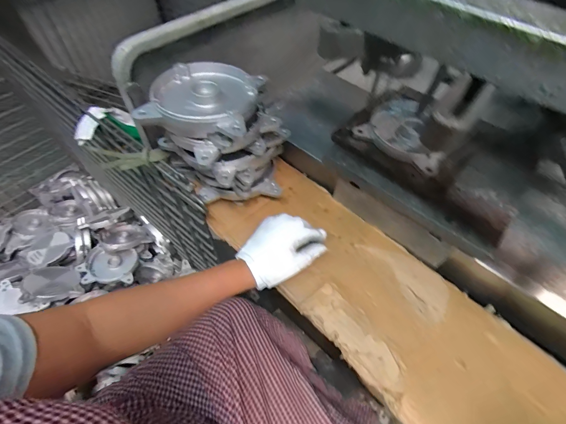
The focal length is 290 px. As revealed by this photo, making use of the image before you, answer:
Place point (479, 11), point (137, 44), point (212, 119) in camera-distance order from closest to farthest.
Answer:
point (479, 11) < point (212, 119) < point (137, 44)

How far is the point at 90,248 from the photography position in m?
0.952

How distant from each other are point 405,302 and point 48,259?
1116mm

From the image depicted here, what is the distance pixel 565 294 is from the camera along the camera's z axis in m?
0.415

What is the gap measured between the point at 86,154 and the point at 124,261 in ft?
1.789

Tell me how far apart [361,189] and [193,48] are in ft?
1.242

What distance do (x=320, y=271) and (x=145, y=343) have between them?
0.261 meters

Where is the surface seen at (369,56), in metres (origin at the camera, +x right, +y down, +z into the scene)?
(0.088, -0.158, 0.297)

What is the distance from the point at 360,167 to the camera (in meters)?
0.482

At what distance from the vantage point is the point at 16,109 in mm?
972

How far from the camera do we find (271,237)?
447 mm

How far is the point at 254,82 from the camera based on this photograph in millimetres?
430

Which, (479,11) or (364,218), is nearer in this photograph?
(479,11)

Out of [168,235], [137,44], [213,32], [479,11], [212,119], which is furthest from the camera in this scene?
[168,235]

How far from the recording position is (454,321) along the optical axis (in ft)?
1.401

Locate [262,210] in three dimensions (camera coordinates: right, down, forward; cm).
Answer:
(-3.7, -0.3, 54.0)

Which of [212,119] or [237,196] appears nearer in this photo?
[212,119]

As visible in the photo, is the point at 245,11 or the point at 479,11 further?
the point at 245,11

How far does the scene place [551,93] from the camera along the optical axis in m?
0.206

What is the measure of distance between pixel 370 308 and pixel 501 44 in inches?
13.82

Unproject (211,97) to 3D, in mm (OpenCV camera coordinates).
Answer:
(-99, -159, 405)

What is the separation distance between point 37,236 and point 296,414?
3.657 feet

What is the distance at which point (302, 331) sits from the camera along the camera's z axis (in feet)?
3.479
